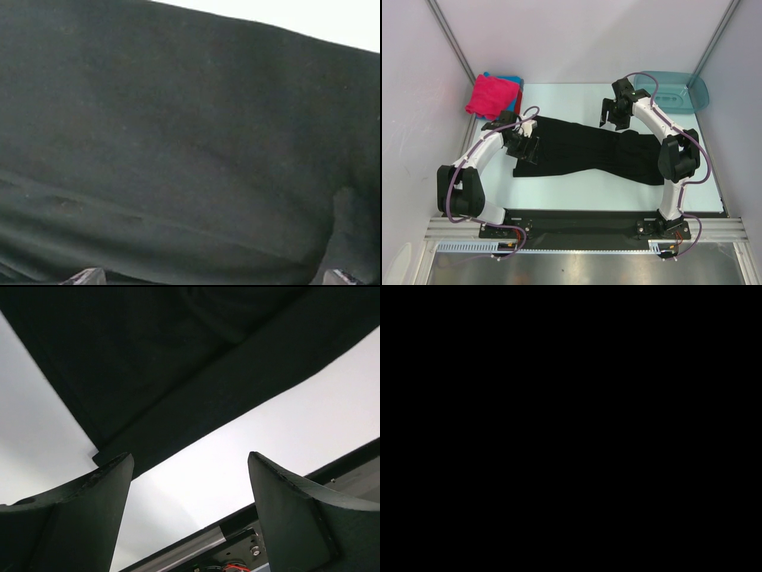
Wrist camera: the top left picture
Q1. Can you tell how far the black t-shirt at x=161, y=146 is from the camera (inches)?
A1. Roughly 9.8 in.

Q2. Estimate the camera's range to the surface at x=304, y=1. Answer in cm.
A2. Somewhere near 21.6 cm.

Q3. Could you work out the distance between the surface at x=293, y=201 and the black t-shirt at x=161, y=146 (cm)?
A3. Close to 7.2 cm.

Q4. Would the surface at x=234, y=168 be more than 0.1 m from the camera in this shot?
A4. yes

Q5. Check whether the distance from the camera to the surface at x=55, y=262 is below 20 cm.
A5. no

